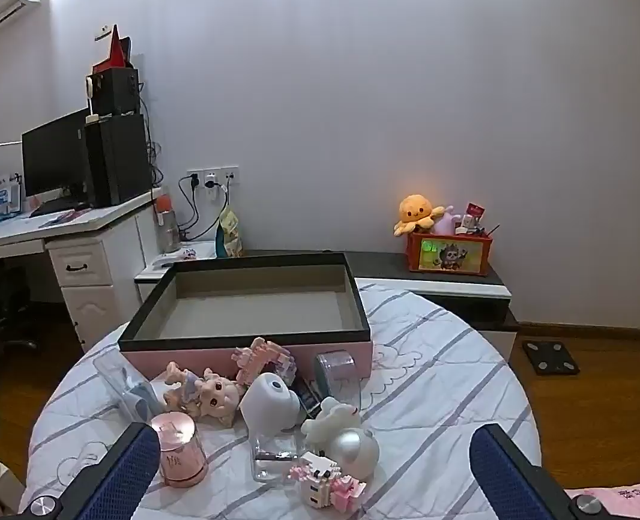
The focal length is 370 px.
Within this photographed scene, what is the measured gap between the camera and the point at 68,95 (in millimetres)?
1481

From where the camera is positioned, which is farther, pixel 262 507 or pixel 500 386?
pixel 500 386

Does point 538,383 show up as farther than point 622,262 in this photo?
No

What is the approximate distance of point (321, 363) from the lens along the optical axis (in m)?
0.339

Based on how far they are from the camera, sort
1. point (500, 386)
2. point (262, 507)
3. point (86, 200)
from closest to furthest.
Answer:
point (262, 507) → point (500, 386) → point (86, 200)

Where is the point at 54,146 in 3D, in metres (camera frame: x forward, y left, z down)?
(1.411, 1.272, -0.619)

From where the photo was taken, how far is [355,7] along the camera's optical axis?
1.278 metres

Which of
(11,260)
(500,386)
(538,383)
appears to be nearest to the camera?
(500,386)

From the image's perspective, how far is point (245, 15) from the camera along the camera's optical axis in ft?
4.336

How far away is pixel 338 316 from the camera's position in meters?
0.506

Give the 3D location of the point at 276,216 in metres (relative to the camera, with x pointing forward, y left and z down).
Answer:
(1.628, 0.190, -0.195)

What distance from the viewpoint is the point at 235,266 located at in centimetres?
57.6

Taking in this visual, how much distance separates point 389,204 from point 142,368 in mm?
1338

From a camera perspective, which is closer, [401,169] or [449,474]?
[449,474]

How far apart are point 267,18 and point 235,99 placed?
1.288 ft

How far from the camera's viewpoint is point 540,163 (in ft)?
4.611

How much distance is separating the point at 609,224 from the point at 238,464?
1945mm

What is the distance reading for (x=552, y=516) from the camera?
0.170ft

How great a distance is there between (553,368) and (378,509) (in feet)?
5.181

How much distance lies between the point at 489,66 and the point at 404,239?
875mm

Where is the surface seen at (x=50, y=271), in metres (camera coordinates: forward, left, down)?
(1.864, 1.665, 0.000)

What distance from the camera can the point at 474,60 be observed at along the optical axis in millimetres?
1298

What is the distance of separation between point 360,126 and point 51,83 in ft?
5.429
